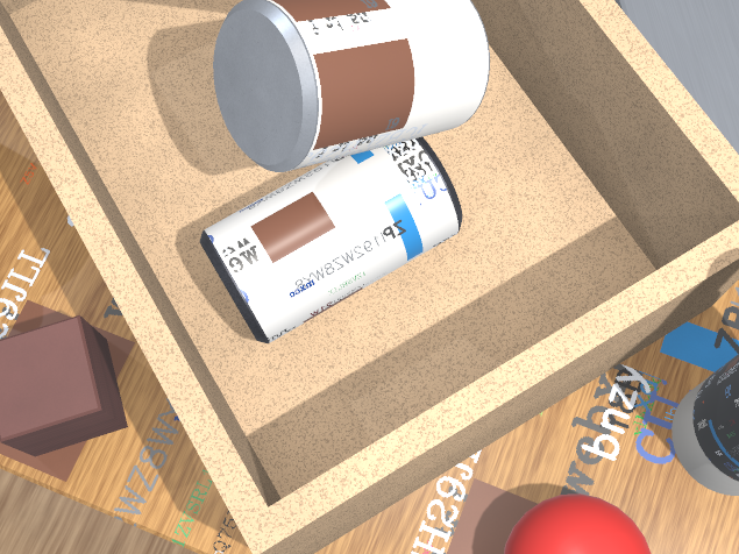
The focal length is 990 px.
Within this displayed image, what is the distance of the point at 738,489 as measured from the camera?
477 mm

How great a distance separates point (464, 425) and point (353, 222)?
13.0cm

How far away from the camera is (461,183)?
0.55 meters

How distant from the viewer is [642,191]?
49.8cm

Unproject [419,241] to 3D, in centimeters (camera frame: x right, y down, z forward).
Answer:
(2.5, -1.8, 49.7)

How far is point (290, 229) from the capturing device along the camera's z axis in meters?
0.48

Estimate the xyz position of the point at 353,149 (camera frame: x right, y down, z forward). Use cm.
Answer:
(-0.7, -5.6, 43.7)

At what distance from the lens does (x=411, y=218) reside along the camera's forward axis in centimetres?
48.7

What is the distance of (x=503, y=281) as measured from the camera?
0.54m

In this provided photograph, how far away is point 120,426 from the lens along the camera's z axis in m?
0.51

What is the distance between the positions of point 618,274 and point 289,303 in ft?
0.59

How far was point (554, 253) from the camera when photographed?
539mm

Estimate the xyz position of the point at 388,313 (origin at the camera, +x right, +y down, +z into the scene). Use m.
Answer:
(0.010, 0.020, 0.531)

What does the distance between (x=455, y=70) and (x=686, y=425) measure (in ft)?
0.67

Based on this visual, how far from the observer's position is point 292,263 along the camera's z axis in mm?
475
